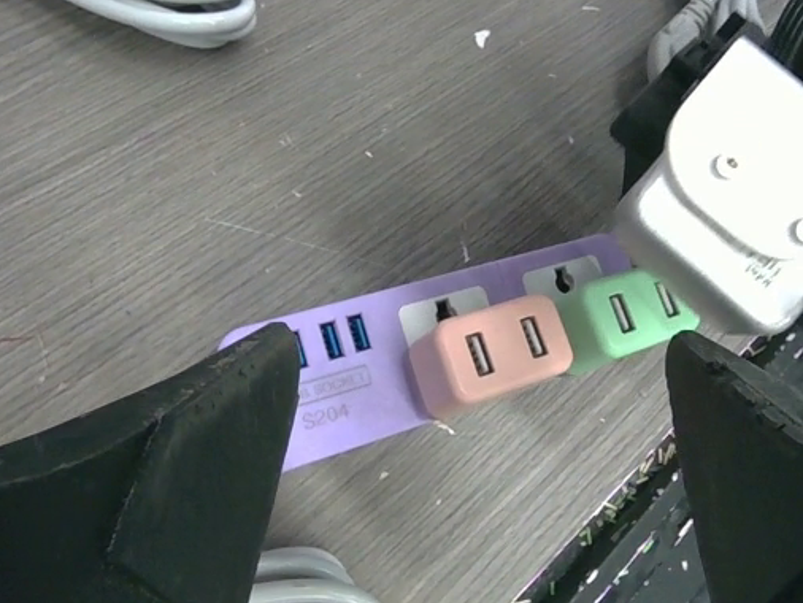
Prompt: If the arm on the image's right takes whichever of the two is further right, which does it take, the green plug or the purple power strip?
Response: the green plug

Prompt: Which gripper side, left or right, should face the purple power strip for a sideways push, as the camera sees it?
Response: left

